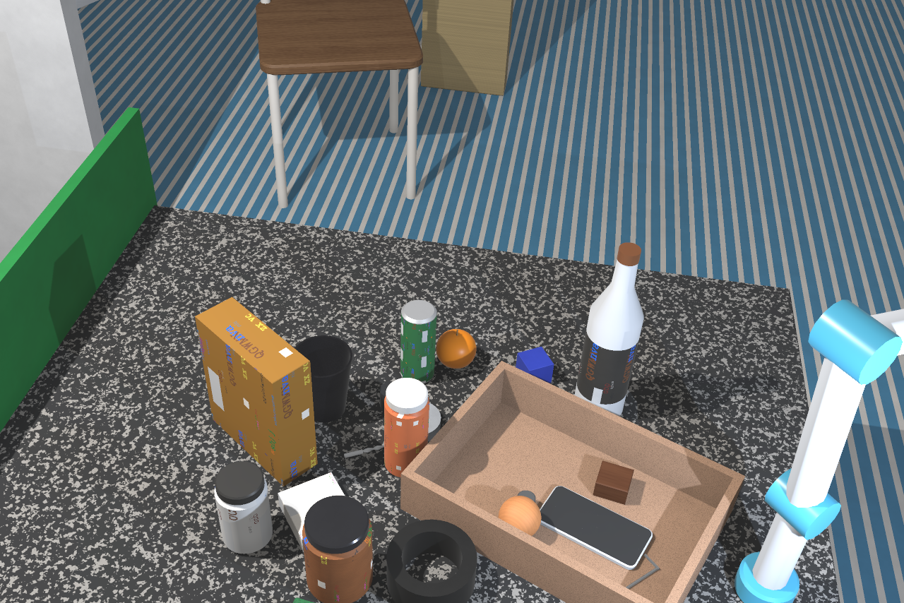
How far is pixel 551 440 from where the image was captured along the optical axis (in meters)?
1.439

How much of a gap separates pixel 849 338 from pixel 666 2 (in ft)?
11.352

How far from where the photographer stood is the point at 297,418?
130.0cm

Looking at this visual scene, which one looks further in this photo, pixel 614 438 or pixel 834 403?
pixel 614 438

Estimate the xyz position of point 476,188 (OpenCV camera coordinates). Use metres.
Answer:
(0.075, -0.344, 2.995)

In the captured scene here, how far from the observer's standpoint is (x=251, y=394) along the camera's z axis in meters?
1.289

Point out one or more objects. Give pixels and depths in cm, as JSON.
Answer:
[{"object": "cup", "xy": [328, 363], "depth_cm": 146.0}, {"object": "phone", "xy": [595, 527], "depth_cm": 131.5}]

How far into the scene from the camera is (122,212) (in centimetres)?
171.0

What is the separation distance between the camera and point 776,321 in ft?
5.468

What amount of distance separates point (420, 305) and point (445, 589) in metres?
0.436

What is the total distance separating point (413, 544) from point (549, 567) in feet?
0.578

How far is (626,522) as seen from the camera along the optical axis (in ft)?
4.341

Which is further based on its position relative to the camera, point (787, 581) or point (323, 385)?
point (323, 385)

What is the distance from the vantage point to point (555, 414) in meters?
1.438

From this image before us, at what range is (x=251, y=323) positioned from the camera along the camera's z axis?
4.282ft

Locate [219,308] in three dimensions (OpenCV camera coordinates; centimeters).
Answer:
(-31.3, 1.0, 132.4)

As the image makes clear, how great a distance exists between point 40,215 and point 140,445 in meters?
0.385
